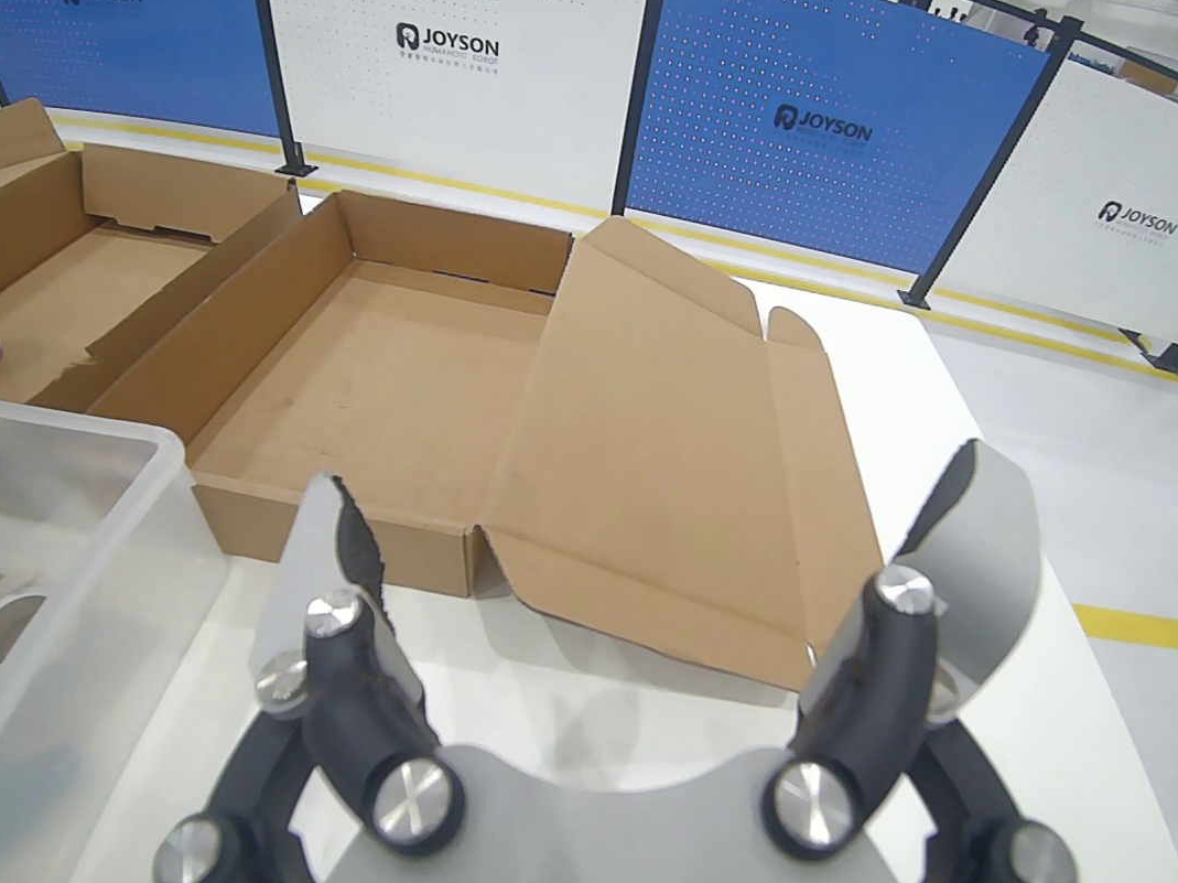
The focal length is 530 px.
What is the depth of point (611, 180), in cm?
225.9
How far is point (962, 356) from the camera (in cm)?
211.8
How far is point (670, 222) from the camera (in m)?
2.379
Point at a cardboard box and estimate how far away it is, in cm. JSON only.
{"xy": [650, 460], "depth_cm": 33.6}
